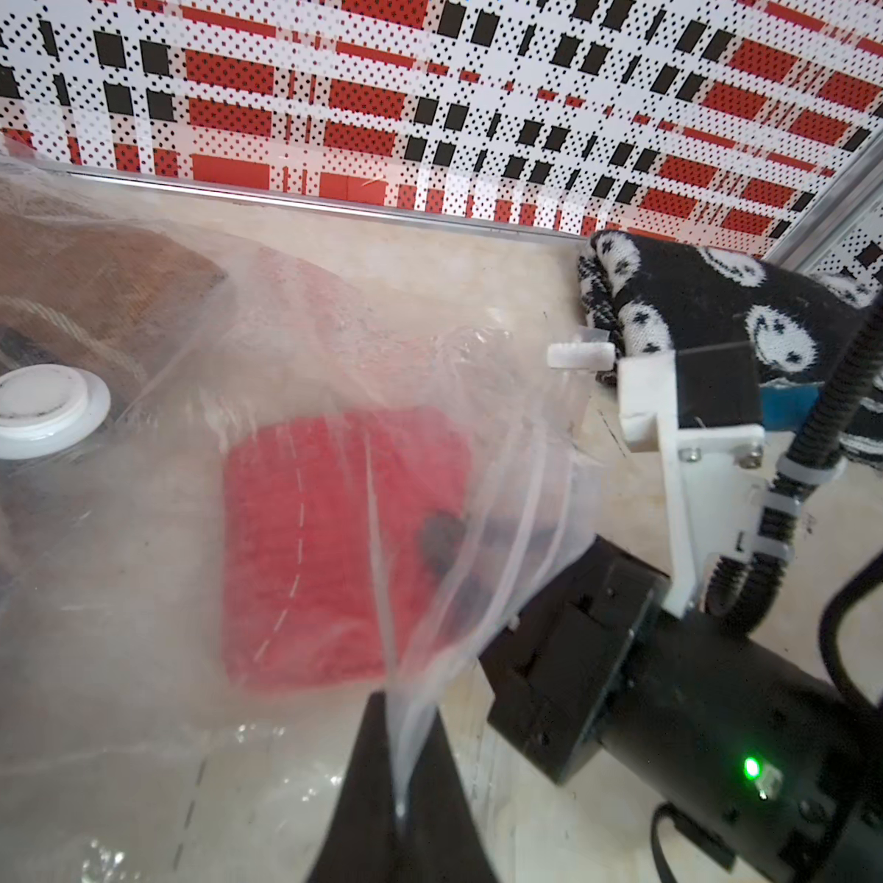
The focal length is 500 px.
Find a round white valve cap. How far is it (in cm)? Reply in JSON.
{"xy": [43, 406], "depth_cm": 23.7}
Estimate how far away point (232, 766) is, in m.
0.207
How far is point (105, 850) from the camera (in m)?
0.183
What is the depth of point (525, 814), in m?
0.226
